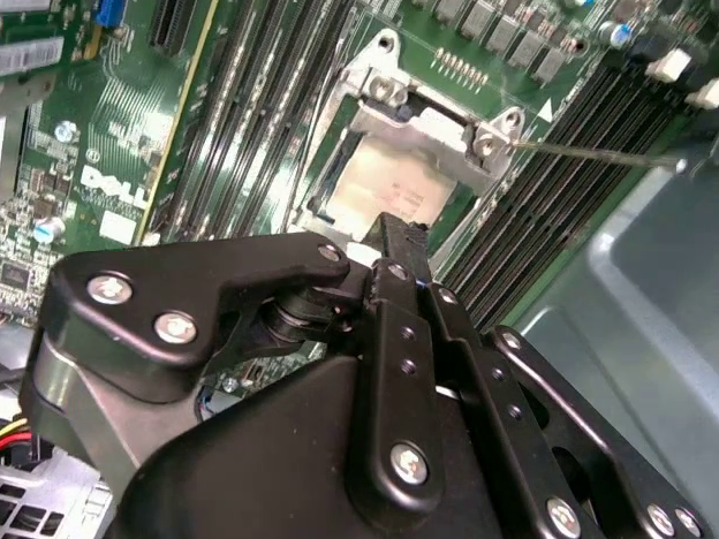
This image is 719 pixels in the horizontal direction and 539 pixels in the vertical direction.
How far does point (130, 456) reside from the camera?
0.198ft

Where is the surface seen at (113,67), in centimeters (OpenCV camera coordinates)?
(-8.8, -7.2, 16.1)

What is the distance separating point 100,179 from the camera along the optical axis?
182 mm

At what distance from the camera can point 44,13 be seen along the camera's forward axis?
0.12 meters

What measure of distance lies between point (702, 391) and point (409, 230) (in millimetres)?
103

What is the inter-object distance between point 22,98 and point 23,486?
195 millimetres

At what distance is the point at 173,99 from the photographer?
0.17m

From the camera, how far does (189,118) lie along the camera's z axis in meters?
0.15

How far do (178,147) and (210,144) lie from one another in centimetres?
2.1

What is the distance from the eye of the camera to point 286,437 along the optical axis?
0.216 ft

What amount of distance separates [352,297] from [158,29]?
111 mm

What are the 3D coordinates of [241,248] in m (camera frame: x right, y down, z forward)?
(-0.025, -0.005, 0.097)

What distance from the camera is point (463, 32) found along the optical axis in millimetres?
154

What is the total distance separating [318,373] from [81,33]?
0.435ft

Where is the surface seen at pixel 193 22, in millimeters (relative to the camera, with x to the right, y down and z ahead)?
(-56, -84, 153)

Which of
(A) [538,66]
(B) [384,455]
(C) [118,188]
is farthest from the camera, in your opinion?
(C) [118,188]

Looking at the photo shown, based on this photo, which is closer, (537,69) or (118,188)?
(537,69)

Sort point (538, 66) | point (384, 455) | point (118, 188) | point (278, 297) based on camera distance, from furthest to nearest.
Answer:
point (118, 188) → point (538, 66) → point (278, 297) → point (384, 455)

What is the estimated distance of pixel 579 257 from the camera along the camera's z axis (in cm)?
20.4

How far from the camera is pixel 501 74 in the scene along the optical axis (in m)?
0.16

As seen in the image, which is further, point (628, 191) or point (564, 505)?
point (628, 191)

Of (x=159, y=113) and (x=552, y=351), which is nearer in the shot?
(x=159, y=113)

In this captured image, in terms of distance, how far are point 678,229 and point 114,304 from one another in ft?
0.62
